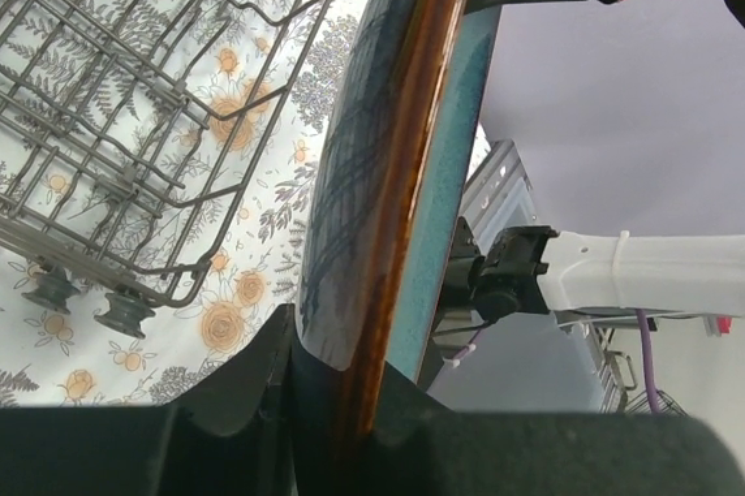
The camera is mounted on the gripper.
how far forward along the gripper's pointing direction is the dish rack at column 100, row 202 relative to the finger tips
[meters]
That'd be 0.175 meters.
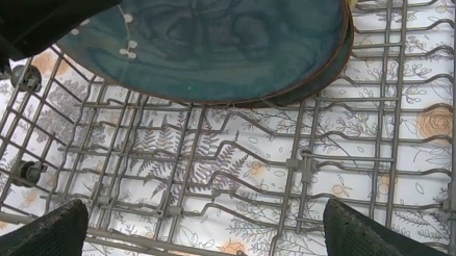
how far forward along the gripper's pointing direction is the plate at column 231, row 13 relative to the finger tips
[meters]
That'd be 0.174 meters.
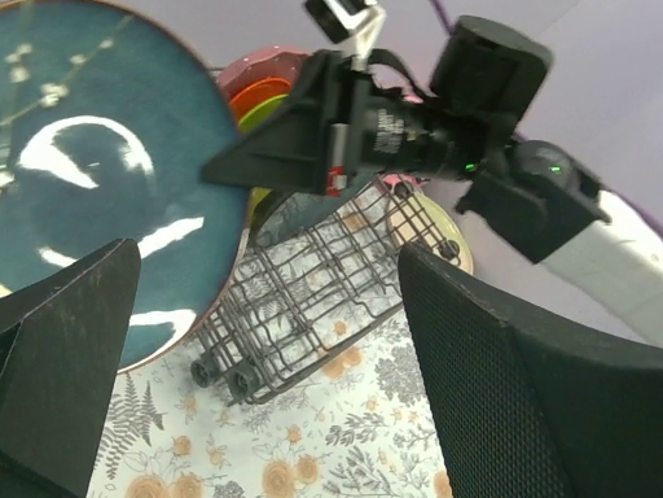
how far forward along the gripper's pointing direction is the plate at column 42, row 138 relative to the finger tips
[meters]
That'd be 0.118 meters.
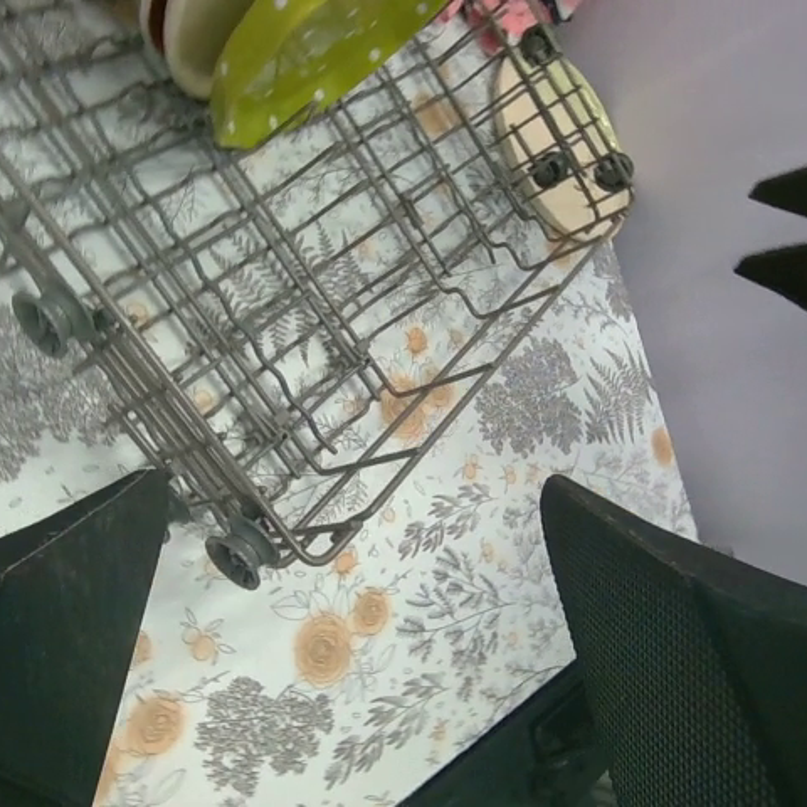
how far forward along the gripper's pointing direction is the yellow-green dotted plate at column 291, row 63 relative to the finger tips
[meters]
That'd be 0.320 meters.
